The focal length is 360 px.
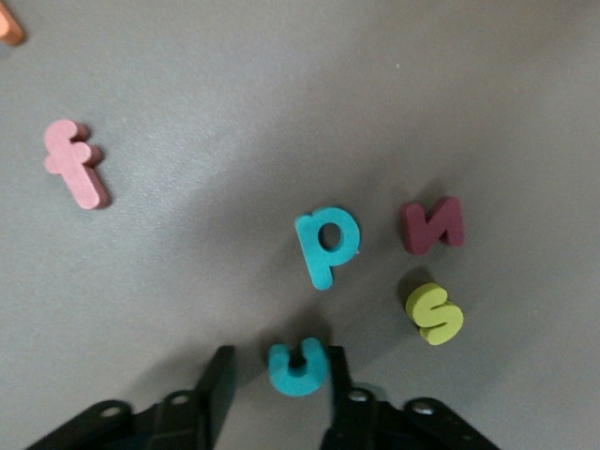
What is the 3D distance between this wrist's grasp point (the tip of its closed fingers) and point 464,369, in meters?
0.09

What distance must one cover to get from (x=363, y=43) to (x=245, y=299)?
0.12 metres

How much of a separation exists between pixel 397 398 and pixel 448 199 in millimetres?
93

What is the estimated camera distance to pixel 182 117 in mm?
142

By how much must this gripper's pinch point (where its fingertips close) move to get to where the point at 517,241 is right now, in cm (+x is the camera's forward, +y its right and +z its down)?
(0.1, 10.9, -5.7)

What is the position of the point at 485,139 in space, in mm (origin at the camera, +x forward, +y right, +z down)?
(159, 80, -40)

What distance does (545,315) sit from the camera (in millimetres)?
171

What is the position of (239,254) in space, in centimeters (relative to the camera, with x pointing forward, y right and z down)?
(15.0, -2.6, 1.1)

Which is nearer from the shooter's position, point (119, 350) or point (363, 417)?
point (363, 417)

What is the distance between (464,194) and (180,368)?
14.4cm

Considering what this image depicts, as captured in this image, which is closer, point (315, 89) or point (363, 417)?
point (363, 417)

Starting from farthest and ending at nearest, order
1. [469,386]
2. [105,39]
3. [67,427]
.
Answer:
[469,386], [105,39], [67,427]

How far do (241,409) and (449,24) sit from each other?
0.613 ft

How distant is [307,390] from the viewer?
5.99 inches

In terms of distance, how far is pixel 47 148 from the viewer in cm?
13.2

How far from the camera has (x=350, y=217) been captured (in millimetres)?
148

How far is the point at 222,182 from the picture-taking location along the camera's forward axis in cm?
14.7

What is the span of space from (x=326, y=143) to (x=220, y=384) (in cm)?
10.4

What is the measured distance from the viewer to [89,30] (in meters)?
0.14

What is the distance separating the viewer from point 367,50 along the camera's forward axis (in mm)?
149

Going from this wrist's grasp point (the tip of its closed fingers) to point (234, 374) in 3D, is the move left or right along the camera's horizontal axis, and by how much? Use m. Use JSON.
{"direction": "left", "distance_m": 0.019}

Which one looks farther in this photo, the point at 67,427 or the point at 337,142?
the point at 337,142

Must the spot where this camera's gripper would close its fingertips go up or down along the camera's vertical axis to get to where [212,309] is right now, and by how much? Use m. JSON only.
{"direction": "up", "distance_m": 0.029}

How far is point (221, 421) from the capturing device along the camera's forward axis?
0.14m

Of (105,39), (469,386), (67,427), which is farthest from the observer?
(469,386)

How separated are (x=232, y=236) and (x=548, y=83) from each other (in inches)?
6.08

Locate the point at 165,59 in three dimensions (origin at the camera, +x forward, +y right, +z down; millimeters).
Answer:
(140, -53, -66)
